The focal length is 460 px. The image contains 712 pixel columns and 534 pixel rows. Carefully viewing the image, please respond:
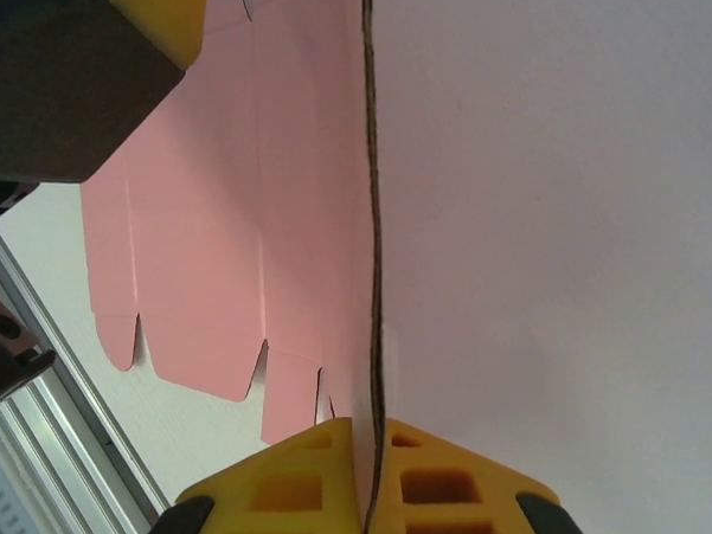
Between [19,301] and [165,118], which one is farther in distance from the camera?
[19,301]

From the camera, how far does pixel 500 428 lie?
197 mm

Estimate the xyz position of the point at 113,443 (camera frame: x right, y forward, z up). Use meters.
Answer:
(-0.160, 0.303, -0.116)

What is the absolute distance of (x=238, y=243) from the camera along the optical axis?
0.226 metres

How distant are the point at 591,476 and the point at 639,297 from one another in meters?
0.076

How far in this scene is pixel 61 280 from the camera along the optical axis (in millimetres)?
293

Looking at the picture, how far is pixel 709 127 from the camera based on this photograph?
155 millimetres

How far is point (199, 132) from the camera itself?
22.7cm

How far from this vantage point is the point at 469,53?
181mm

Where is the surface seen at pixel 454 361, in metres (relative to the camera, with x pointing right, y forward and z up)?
(0.043, 0.201, -0.041)

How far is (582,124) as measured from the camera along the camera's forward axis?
0.170 m

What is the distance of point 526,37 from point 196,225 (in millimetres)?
173

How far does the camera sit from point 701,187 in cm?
15.8

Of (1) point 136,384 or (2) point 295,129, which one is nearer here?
(2) point 295,129

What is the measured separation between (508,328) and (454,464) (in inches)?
5.00

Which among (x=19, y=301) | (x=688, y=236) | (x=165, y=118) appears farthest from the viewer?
(x=19, y=301)

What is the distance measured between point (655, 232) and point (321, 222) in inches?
5.05

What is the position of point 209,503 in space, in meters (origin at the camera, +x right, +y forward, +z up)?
(-0.020, 0.063, -0.033)

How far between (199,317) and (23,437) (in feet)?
0.658

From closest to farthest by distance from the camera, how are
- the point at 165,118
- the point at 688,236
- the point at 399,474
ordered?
the point at 399,474
the point at 688,236
the point at 165,118

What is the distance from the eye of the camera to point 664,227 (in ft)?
0.539

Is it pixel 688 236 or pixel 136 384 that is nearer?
pixel 688 236

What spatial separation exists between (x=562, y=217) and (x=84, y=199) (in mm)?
261
